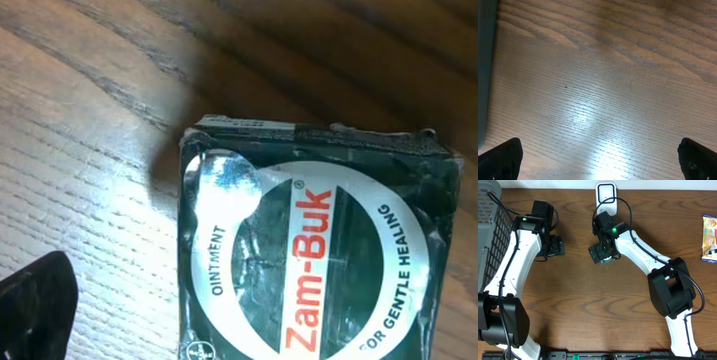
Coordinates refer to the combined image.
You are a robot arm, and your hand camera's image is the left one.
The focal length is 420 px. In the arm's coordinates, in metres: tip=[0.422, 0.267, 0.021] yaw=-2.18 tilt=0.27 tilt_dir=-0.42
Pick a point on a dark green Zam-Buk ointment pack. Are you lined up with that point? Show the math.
Dark green Zam-Buk ointment pack: pixel (315, 246)
Spot straight below the gripper: (277, 280)
Gap right in the picture ≈ 0.009 m
Gap up in the picture ≈ 0.009 m
Picture right, in the arm's axes = (cos(yaw), sin(yaw)) = (cos(-2.18), sin(-2.18)) = (-0.572, -0.820)
Picture up, in the arm's axes = (-sin(yaw), cos(yaw)) = (0.820, -0.572)
Move = gap right · picture right + gap up · picture up = 0.009 · (-0.572, -0.820) + 0.009 · (0.820, -0.572) = (0.002, -0.013) m
Target = tip + move = (0.422, 0.267) + (0.002, -0.013) = (0.424, 0.254) m
Length of the move = √(0.002² + (-0.013)²) = 0.013 m
Lined up (within 0.02 m)? 0.013 < 0.02, so yes
